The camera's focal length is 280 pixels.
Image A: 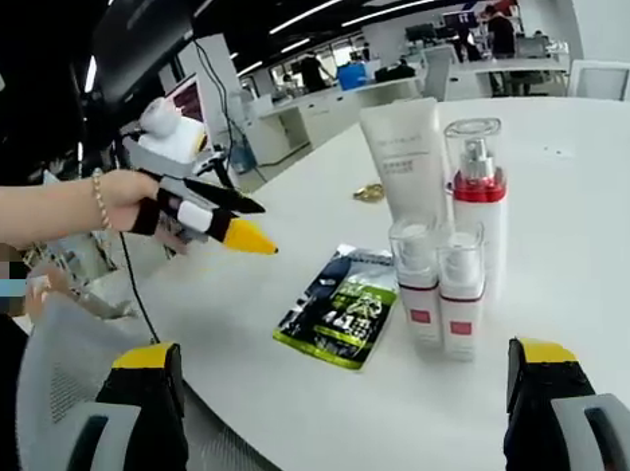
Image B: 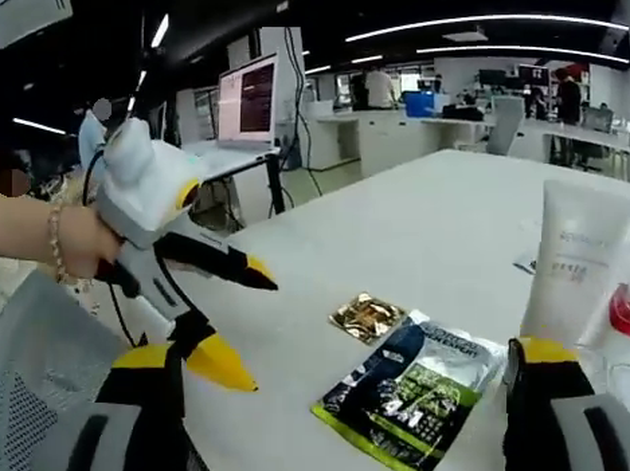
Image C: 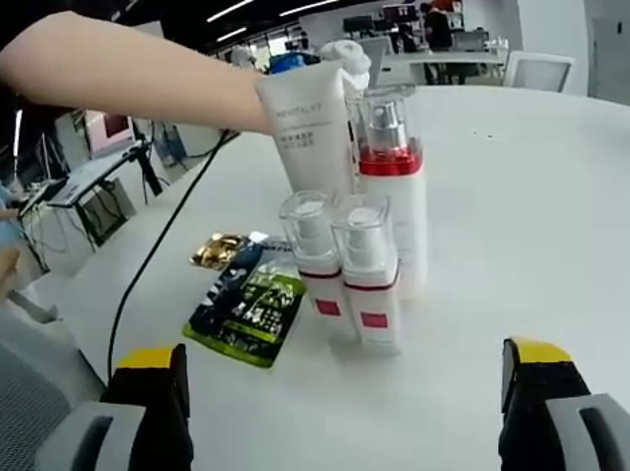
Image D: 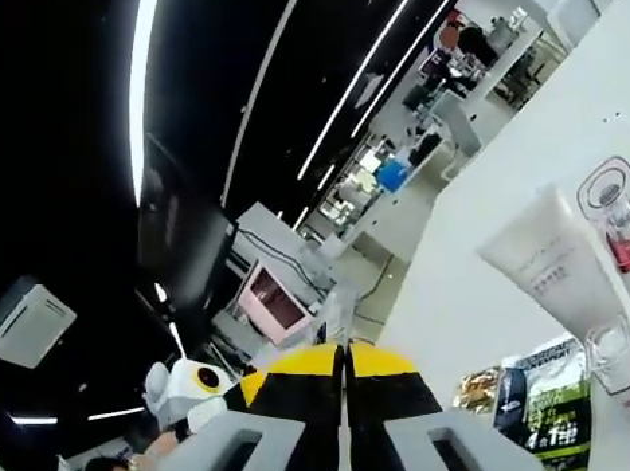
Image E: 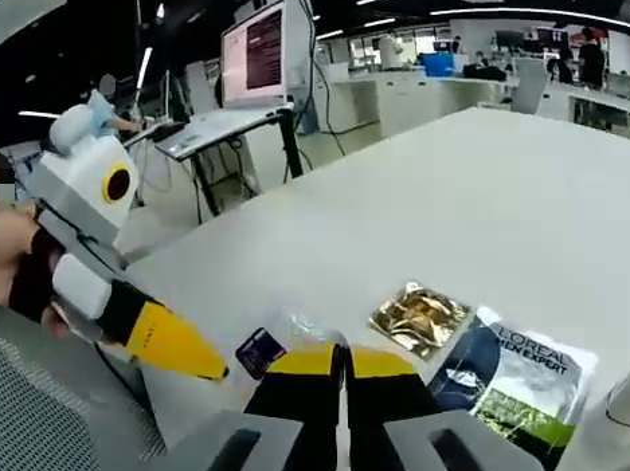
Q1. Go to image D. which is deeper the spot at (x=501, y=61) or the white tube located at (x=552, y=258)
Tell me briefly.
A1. Looks like the spot at (x=501, y=61).

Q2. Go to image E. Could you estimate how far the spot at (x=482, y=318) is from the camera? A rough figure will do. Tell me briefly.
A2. About 20 centimeters.

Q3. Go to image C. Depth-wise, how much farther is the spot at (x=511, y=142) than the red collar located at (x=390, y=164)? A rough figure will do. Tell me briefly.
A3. Estimated 25 centimeters.

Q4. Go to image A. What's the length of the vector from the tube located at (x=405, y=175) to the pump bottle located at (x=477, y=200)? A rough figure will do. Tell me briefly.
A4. That's roughly 6 centimeters.

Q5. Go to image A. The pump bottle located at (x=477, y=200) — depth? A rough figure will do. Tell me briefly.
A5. Approximately 16 centimeters.

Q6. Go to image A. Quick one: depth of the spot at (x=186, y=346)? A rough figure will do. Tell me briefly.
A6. Maybe 33 centimeters.

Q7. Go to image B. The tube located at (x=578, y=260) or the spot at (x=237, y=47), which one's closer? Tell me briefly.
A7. The tube located at (x=578, y=260) is nearer the lens.

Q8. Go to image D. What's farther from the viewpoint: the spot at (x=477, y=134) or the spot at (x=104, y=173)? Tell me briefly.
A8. The spot at (x=104, y=173) is the more distant one.

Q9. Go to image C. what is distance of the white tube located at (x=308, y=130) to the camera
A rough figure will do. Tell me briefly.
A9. Depth: 18 centimeters.

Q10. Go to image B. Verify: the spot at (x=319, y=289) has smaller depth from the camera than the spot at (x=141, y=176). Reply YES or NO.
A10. NO

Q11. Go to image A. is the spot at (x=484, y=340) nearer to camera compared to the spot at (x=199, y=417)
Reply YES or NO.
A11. YES

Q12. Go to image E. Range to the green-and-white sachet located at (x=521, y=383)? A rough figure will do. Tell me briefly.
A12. 14 centimeters.

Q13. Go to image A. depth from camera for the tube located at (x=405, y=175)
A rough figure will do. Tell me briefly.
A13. It's about 20 centimeters away.

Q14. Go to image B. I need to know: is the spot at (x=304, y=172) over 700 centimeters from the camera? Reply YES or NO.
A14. NO

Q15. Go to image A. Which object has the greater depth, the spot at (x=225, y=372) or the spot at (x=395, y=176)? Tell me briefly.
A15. The spot at (x=225, y=372).

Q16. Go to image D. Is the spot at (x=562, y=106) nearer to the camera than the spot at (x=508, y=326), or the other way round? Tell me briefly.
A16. Going with the spot at (x=508, y=326).

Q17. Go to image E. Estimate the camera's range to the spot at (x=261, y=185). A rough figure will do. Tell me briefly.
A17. 206 centimeters.

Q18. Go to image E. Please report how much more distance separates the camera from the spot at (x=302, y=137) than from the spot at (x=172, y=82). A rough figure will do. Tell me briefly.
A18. 276 centimeters behind.

